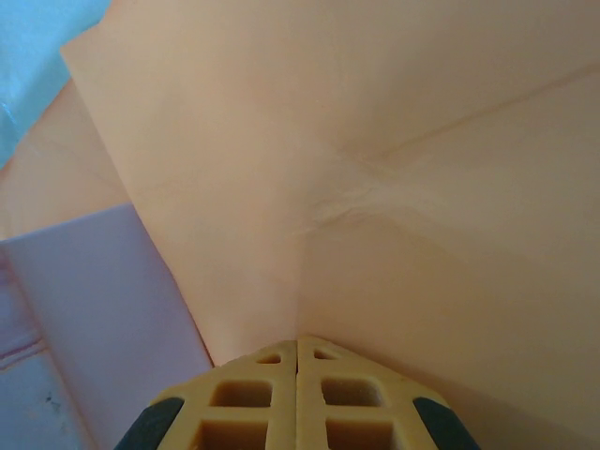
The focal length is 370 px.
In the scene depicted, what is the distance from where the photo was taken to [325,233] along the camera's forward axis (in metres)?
0.08

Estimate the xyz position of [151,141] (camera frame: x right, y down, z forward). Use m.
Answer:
(-0.039, -0.022, 0.097)

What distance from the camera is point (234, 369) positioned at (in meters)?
0.07

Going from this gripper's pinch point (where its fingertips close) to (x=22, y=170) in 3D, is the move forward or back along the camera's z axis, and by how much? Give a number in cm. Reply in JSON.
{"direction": "forward", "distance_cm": 5.9}

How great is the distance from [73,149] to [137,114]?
0.132 ft

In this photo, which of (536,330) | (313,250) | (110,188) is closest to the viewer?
(536,330)

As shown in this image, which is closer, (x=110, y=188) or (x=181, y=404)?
(x=181, y=404)

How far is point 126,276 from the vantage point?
3.85 inches

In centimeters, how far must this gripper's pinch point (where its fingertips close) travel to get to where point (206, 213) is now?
4.3

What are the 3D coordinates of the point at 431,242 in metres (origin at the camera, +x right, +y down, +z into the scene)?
(0.023, 0.003, 0.063)

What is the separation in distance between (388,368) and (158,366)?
0.204ft

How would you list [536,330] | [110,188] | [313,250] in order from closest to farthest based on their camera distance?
[536,330] < [313,250] < [110,188]

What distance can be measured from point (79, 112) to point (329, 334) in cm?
10.1

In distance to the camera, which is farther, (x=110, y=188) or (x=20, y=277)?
(x=110, y=188)

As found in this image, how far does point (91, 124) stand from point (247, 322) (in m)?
0.08

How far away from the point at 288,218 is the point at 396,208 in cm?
2.4

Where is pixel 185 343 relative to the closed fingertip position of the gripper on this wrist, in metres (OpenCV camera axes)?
(-0.033, 0.001, 0.013)

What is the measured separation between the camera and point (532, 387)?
0.06 metres

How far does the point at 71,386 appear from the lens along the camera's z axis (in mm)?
80

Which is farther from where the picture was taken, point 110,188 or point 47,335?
point 110,188

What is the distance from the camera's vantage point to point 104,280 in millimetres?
93

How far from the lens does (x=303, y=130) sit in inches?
2.82

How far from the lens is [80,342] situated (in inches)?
3.28

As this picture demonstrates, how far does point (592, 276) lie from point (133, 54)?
106 millimetres

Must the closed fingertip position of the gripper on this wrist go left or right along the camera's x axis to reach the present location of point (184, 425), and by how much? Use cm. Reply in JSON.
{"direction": "left", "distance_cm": 1.8}

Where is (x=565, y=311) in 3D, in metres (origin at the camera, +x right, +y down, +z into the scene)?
(0.041, 0.014, 0.056)

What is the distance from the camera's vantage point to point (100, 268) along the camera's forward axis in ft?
0.30
